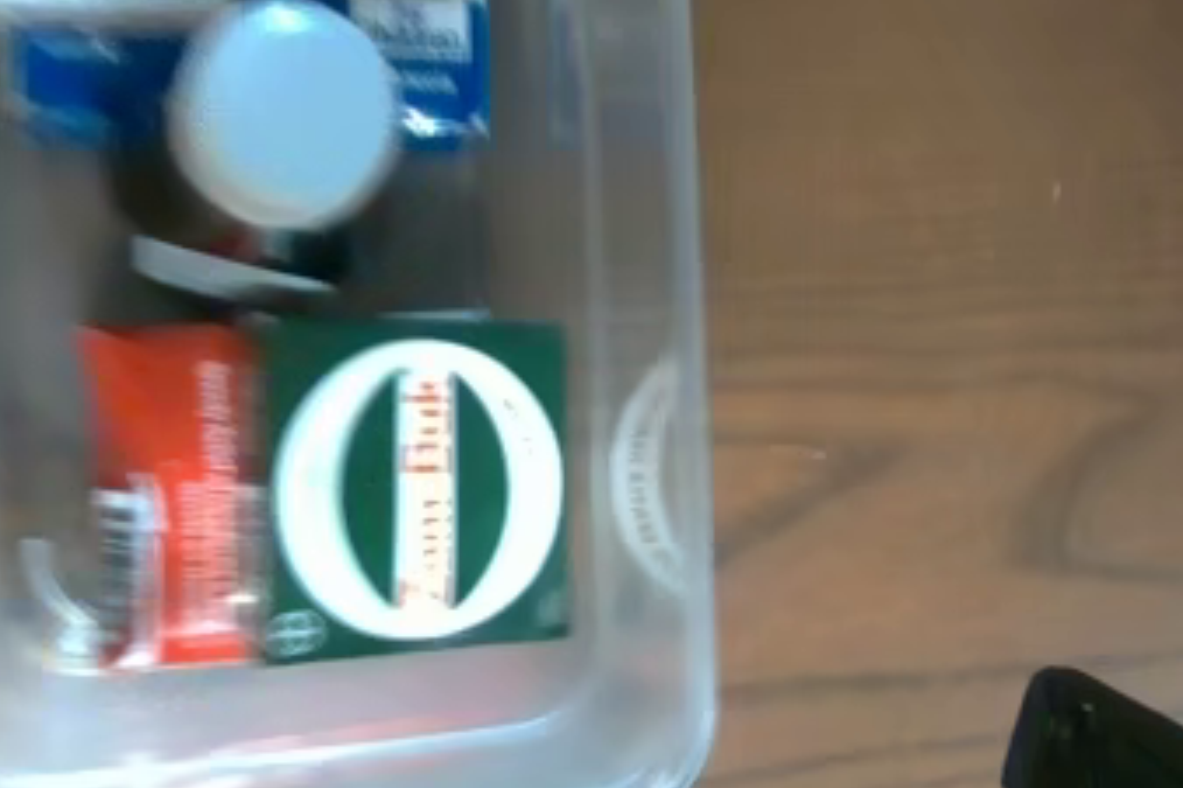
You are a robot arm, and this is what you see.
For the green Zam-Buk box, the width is 6.0 centimetres.
